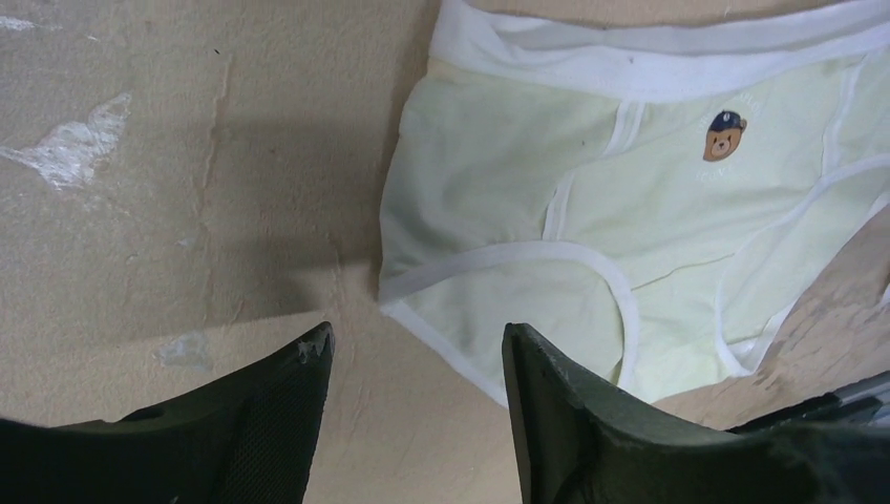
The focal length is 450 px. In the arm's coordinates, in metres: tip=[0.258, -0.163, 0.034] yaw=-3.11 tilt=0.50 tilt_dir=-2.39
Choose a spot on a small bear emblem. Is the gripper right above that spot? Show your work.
Small bear emblem: pixel (727, 126)
Spot straight below the gripper: (403, 291)
Gap right in the picture ≈ 0.146 m
Gap up in the picture ≈ 0.050 m
Picture right, in the arm's axes = (cos(yaw), sin(yaw)) = (cos(-3.11), sin(-3.11)) = (-1.000, -0.032)
Picture up, in the arm's axes = (-sin(yaw), cos(yaw)) = (0.032, -1.000)
Move = gap right × picture right + gap up × picture up = 0.146 × (-1.000, -0.032) + 0.050 × (0.032, -1.000) = (-0.144, -0.055) m
Goal = tip + move = (0.258, -0.163) + (-0.144, -0.055) = (0.114, -0.218) m
Distance to move = √((-0.144)² + (-0.055)²) = 0.154 m
Lined up (within 0.02 m)? 0.154 ≥ 0.02, so no
